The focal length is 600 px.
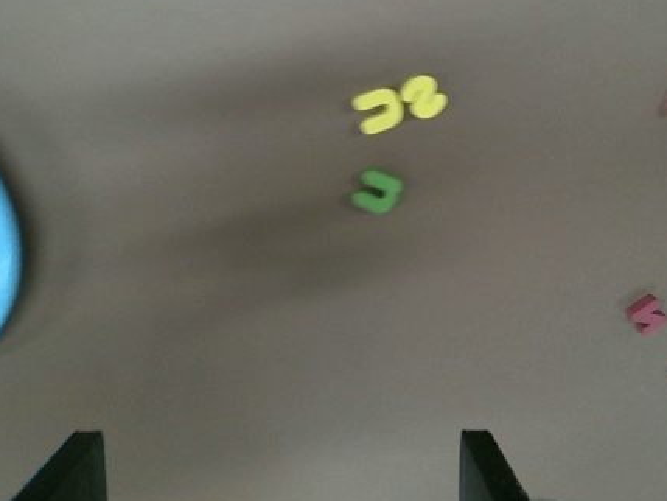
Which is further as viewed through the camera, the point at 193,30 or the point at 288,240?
the point at 288,240

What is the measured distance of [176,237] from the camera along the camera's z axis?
1.178 ft

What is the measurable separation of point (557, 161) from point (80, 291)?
0.998ft

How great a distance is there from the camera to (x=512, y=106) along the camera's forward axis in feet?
1.167

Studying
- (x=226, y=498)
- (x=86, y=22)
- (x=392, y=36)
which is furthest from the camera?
(x=226, y=498)

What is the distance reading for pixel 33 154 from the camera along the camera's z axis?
32.7 cm

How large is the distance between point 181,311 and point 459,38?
23.4cm

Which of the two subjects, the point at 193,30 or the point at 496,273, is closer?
the point at 193,30

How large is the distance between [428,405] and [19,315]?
0.909 ft

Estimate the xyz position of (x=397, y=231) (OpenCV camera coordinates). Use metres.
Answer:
(0.040, -0.013, 0.378)

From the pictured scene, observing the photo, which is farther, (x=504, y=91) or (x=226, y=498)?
(x=226, y=498)

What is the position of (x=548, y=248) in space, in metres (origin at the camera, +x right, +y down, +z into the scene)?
(0.141, -0.002, 0.398)

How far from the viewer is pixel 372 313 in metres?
0.399

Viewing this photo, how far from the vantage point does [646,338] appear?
440 millimetres

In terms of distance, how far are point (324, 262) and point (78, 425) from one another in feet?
0.647

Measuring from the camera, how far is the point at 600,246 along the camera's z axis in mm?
403

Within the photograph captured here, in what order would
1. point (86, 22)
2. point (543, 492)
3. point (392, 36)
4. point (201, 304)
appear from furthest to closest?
point (543, 492) → point (201, 304) → point (392, 36) → point (86, 22)

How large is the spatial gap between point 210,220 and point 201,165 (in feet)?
0.111

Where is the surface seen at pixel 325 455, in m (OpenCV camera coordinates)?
(-0.006, 0.146, 0.440)

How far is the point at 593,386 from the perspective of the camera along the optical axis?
0.450m

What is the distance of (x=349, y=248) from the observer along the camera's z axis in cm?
37.8

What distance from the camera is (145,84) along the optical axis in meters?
0.321

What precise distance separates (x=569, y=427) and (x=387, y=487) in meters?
0.144
